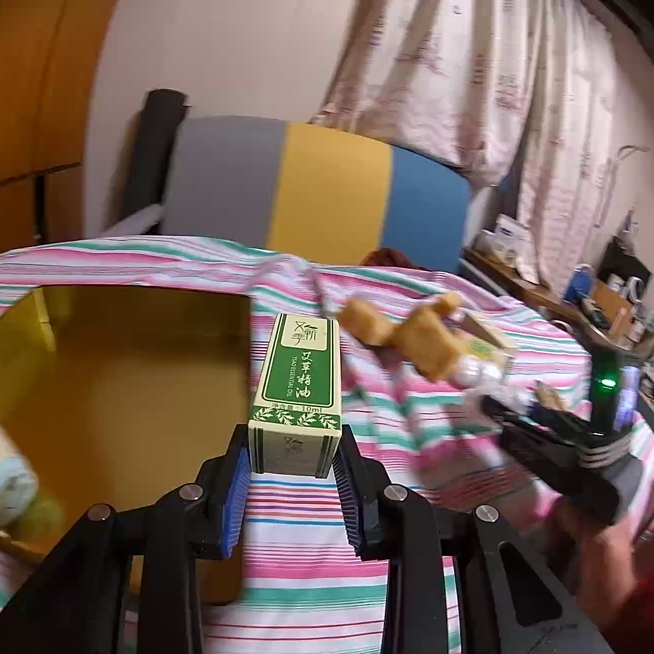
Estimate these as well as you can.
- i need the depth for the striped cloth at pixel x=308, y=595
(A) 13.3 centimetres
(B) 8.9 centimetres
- (A) 13.3 centimetres
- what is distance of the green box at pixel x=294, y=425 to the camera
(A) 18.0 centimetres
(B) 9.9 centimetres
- (B) 9.9 centimetres
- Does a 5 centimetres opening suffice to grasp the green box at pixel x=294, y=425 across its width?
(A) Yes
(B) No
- (A) Yes
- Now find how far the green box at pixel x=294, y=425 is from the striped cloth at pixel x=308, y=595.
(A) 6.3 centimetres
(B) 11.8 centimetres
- (B) 11.8 centimetres
